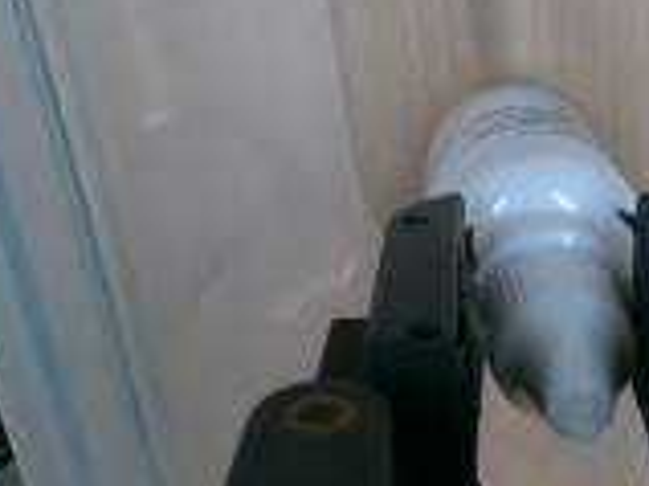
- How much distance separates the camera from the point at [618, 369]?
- Somewhere near 3.3 inches.
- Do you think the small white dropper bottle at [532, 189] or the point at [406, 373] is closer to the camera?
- It looks like the point at [406, 373] is nearer.
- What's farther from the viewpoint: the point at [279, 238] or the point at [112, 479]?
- Looks like the point at [112, 479].
